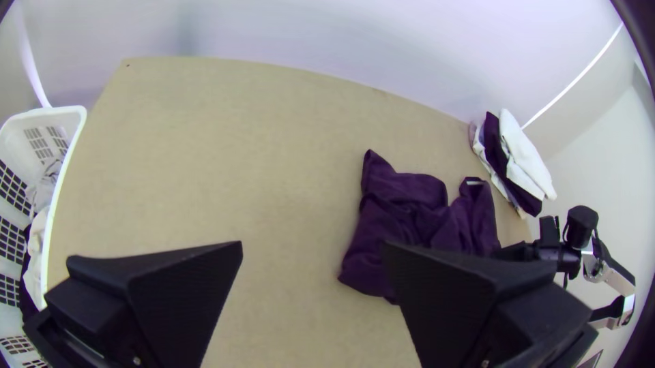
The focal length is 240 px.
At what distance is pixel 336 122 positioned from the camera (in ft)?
1.38

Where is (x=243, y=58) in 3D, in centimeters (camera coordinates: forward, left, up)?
(49.1, 16.4, 31.5)

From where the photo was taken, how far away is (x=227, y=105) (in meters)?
0.36

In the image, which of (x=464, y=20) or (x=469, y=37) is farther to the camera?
(x=469, y=37)

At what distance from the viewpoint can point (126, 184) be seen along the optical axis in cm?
25.1

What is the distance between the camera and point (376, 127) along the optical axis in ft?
1.48

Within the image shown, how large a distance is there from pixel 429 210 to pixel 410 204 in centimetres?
3.2

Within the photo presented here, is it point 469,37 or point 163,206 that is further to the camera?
point 469,37

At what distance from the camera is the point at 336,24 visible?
0.43m

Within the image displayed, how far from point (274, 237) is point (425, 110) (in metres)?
0.52

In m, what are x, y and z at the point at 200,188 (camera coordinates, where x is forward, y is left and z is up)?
(0.288, 0.145, 0.000)

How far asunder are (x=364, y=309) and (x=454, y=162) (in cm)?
42.2

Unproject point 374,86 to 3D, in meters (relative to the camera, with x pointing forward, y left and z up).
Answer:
(0.604, -0.180, 0.289)

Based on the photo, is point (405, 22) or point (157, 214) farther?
point (405, 22)

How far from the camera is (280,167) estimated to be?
0.34 meters

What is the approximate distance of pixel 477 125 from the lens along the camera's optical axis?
0.63 m

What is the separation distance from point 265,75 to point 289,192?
253 millimetres

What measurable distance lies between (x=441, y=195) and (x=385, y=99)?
0.930 ft

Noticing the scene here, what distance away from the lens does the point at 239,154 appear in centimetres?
32.7

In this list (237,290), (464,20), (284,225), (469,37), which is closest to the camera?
(237,290)

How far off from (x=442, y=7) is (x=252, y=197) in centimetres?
58.9

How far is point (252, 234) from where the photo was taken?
0.935 feet

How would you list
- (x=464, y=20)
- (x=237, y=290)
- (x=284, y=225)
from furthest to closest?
(x=464, y=20) > (x=284, y=225) > (x=237, y=290)
